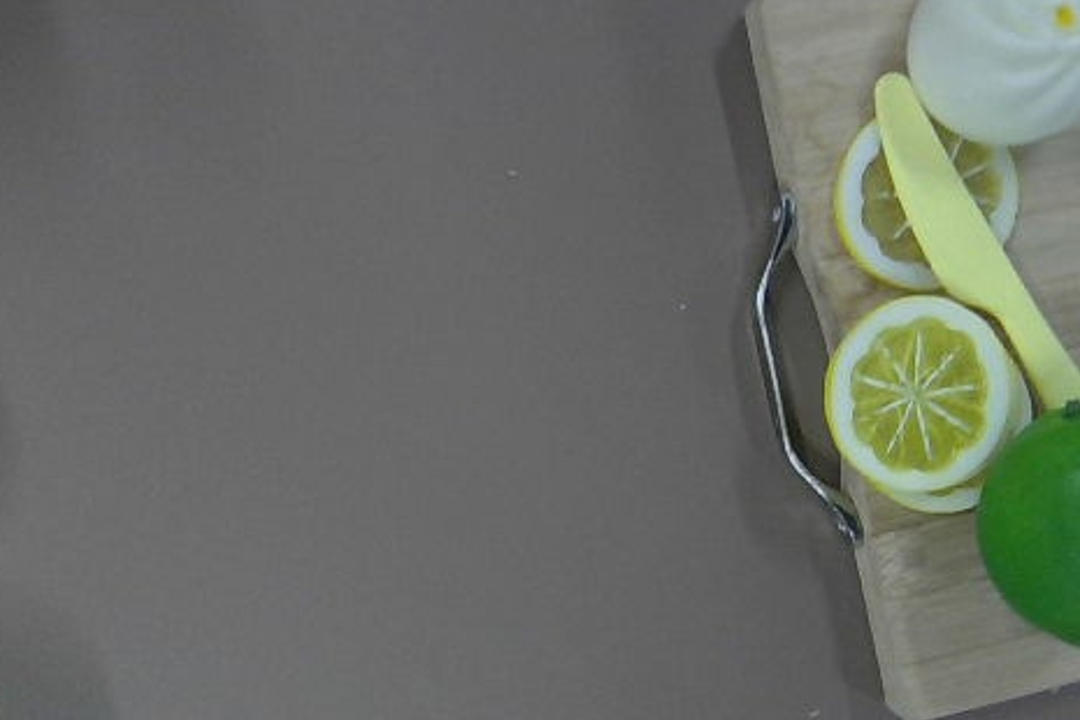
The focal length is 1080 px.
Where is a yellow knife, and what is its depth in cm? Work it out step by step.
Pixel: (967, 258)
Edge pixels: (939, 276), (996, 241)
Size in pixels = √((996 − 939)² + (276 − 241)²) = 67 px
Actual size ≈ 2.1 cm
Distance from the camera = focal length × actual size ÷ size in pixels = 1080 × 2.1 ÷ 67 = 33.9 cm
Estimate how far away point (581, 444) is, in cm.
34.7
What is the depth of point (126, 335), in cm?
33.3
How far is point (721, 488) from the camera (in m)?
0.352
